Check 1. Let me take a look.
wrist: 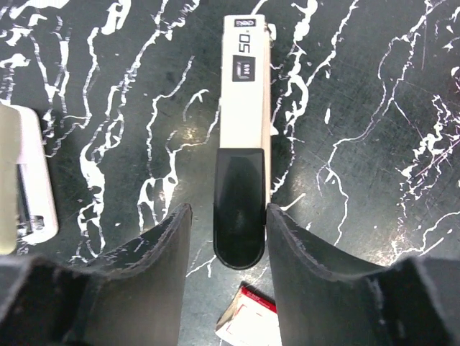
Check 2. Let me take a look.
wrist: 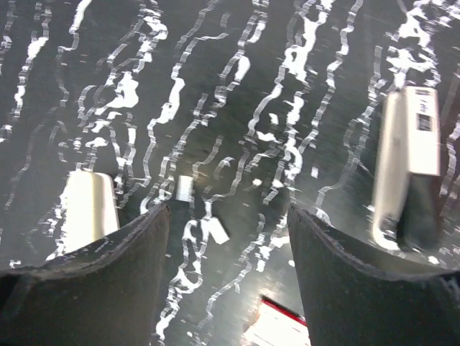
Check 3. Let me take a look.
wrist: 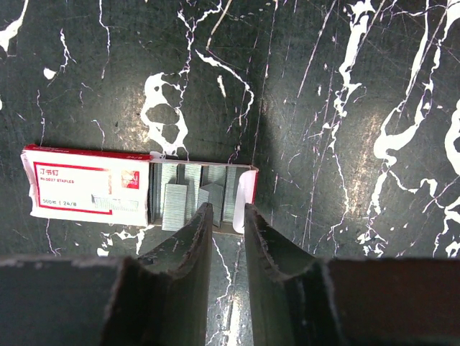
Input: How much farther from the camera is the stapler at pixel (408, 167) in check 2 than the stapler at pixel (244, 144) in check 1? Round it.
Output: 8 centimeters
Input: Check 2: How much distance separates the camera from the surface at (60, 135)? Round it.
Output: roughly 32 centimeters
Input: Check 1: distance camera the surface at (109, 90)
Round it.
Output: roughly 21 centimeters
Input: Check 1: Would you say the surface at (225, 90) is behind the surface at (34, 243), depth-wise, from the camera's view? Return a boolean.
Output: false
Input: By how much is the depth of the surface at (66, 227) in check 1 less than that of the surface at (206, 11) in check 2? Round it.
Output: 8 centimeters
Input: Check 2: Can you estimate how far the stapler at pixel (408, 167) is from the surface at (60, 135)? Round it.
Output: roughly 36 centimeters
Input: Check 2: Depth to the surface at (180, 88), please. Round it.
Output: roughly 31 centimeters
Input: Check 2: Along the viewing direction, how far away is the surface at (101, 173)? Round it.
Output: roughly 31 centimeters
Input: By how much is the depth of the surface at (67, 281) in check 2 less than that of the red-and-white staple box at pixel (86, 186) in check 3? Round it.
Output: 10 centimeters
